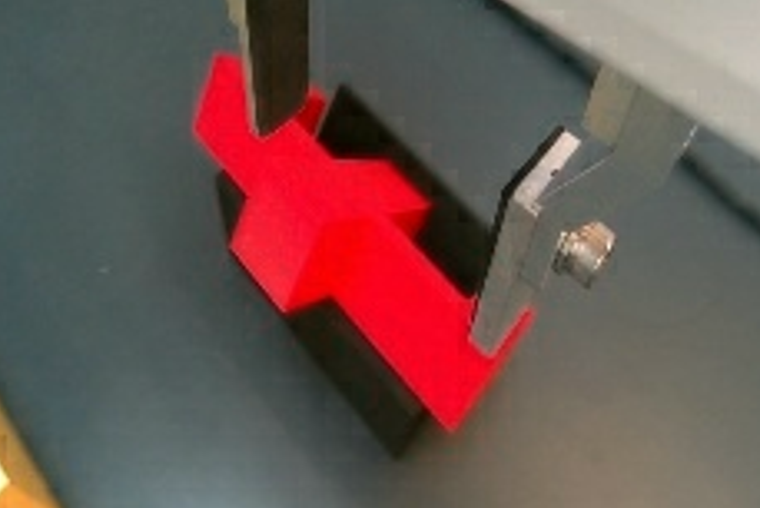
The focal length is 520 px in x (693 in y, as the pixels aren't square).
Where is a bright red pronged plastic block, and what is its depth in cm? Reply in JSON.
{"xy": [313, 227], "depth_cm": 17.8}
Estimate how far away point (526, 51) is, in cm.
34.8
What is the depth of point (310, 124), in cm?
27.9
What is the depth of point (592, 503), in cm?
24.0
